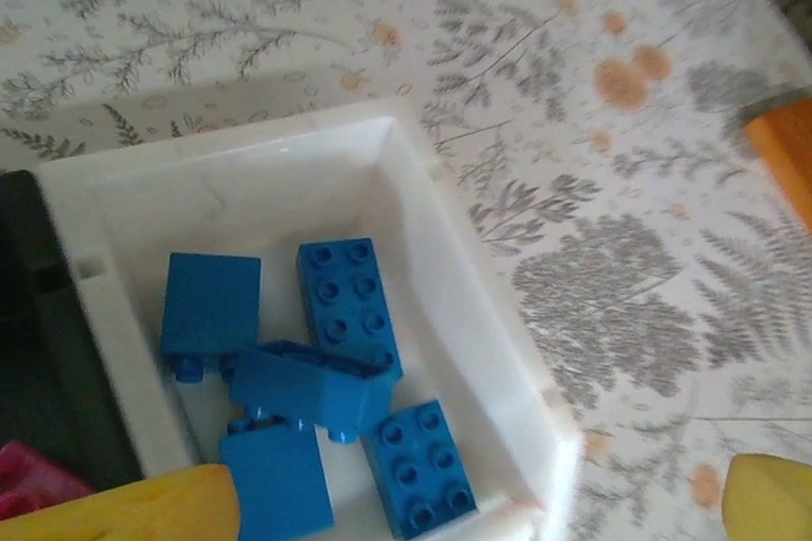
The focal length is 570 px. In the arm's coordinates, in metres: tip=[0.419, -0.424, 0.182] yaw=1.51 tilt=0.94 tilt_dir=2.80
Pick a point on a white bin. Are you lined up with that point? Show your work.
White bin: pixel (258, 190)
Spot straight below the gripper: (340, 522)
Error right in the image ≈ -0.047 m
Error up in the image ≈ 0.109 m
Image right, in the arm's axes = (cos(yaw), sin(yaw)) = (cos(1.51), sin(1.51)) = (0.061, 0.998)
Image up, in the arm's axes = (-sin(yaw), cos(yaw)) = (-0.998, 0.061)
Move = error right × image right + error up × image up = -0.047 × (0.061, 0.998) + 0.109 × (-0.998, 0.061) = (-0.112, -0.040) m
New position = tip + move = (0.419, -0.424) + (-0.112, -0.040) = (0.307, -0.464) m
Length of the move = √((-0.112)² + (-0.040)²) = 0.119 m
Lined up (within 0.02 m)? 0.119 ≥ 0.02, so no
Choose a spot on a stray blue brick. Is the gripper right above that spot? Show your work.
Stray blue brick: pixel (413, 456)
Spot straight below the gripper: (340, 522)
Error right in the image ≈ 0.024 m
Error up in the image ≈ 0.023 m
Image right, in the arm's axes = (cos(yaw), sin(yaw)) = (cos(1.51), sin(1.51)) = (0.061, 0.998)
Image up, in the arm's axes = (-sin(yaw), cos(yaw)) = (-0.998, 0.061)
Move = error right × image right + error up × image up = 0.024 × (0.061, 0.998) + 0.023 × (-0.998, 0.061) = (-0.021, 0.025) m
New position = tip + move = (0.419, -0.424) + (-0.021, 0.025) = (0.398, -0.399) m
Length of the move = √((-0.021)² + 0.025²) = 0.033 m
Lined up (within 0.02 m)? 0.033 ≥ 0.02, so no
